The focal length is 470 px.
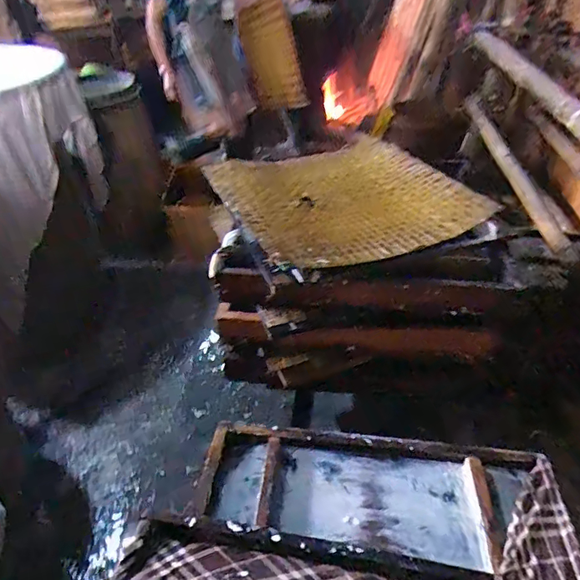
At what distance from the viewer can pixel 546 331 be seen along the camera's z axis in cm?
127.9

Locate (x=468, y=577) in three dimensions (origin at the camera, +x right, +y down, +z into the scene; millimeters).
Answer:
(213, 344, 560)

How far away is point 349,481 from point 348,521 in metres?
0.066

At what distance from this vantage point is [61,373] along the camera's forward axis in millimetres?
1575

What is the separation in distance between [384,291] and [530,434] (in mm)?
775

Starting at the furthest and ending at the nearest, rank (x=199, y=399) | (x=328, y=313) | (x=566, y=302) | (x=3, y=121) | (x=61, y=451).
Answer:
(x=199, y=399) > (x=61, y=451) > (x=566, y=302) > (x=3, y=121) > (x=328, y=313)

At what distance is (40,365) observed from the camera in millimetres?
1521

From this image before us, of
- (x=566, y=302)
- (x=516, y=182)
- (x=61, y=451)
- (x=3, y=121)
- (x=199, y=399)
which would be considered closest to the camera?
(x=3, y=121)

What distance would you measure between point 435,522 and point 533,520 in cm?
13.4

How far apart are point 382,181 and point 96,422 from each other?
1.108m

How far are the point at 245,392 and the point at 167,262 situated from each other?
0.504 metres

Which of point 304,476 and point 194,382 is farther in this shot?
point 194,382

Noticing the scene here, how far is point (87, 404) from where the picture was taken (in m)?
1.577

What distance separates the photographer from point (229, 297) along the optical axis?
35.20 inches

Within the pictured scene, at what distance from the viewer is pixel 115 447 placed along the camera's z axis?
142.6 centimetres

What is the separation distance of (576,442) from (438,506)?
2.513ft

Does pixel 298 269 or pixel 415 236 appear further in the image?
pixel 415 236

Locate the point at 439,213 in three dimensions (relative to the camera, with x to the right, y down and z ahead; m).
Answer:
(0.323, -0.165, 1.013)

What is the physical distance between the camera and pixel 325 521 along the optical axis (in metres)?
0.705

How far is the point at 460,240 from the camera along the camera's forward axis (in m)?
0.912

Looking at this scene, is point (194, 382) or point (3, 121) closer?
point (3, 121)

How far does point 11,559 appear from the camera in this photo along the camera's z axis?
4.023 ft

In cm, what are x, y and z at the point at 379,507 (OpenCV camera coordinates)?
(14.0, 33.8, 72.8)
